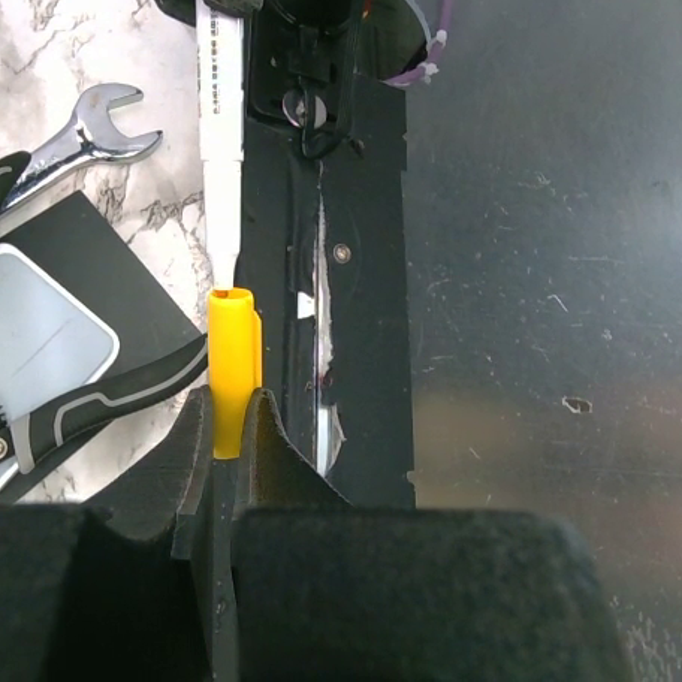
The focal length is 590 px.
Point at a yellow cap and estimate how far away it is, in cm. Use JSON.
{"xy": [232, 356], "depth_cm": 13.8}
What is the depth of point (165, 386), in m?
0.247
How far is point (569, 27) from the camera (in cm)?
50.3
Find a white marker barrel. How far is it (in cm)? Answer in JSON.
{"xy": [217, 129], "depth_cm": 12.7}
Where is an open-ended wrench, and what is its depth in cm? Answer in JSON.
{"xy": [42, 159], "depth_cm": 30.5}
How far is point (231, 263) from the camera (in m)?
0.136
